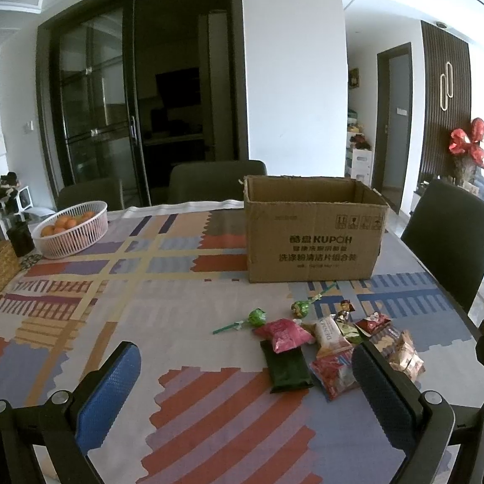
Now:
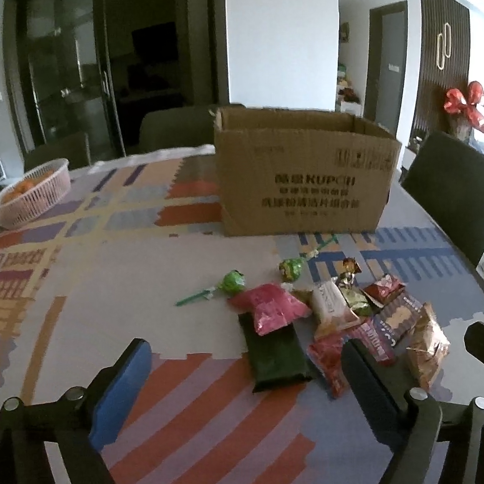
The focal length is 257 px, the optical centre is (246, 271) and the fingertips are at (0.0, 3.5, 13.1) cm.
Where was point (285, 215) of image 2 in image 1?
[297, 267]
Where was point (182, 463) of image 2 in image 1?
[214, 446]
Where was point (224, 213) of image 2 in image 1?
[249, 265]
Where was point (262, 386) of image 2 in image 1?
[277, 389]
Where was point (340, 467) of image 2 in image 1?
[335, 450]
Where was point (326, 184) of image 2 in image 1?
[329, 243]
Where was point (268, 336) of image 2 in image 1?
[283, 354]
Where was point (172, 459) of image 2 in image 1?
[206, 443]
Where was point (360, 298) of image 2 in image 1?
[352, 329]
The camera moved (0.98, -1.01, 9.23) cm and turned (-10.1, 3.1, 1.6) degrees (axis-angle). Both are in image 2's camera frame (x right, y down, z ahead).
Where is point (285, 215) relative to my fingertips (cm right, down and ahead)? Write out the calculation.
Match in image 1: (297, 267)
Lens distortion: small
Corrected for the turn = (297, 267) rotated by (10.1, -3.1, -1.6) degrees = (283, 220)
Shift in y = 220 − 215 = 5 px, too small to triangulate
Estimated depth ≈ 32.9 cm
Right of the camera ≈ 5.1 cm
Down from the camera ≈ -7.3 cm
From the fingertips = (right, down, depth) − fingertips = (5.1, -7.3, 32.9) − (0.0, 3.5, 13.1) = (5.1, -10.8, 19.8) cm
Would the fingertips close on that exact spot? no
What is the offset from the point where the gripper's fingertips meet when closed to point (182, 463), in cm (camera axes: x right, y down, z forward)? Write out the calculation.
Match in image 1: (214, 446)
Lens distortion: too large to triangulate
Estimated depth ≈ 15.6 cm
Right of the camera ≈ -5.0 cm
Down from the camera ≈ 15.1 cm
From the fingertips = (right, down, depth) − fingertips = (-5.0, 15.1, 15.6) − (0.0, 3.5, 13.1) = (-5.0, 11.6, 2.5) cm
Would the fingertips close on that exact spot? no
